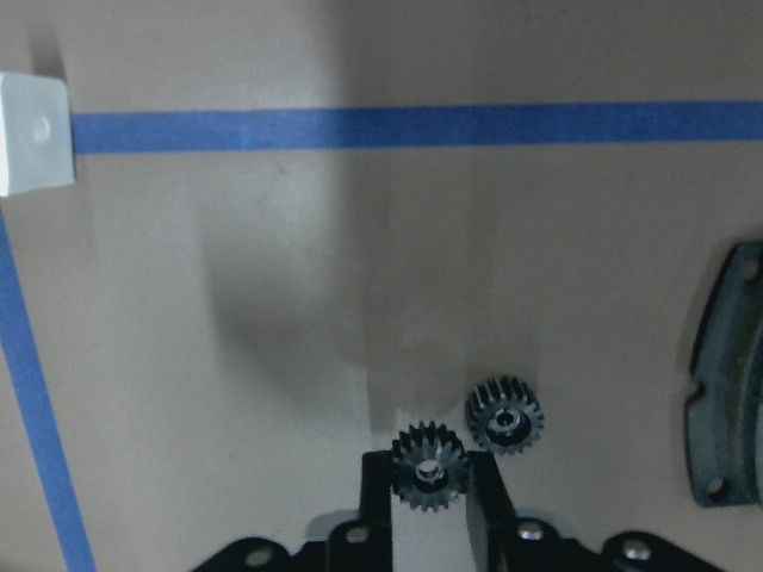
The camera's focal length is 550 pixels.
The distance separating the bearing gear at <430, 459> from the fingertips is 1.3 centimeters.
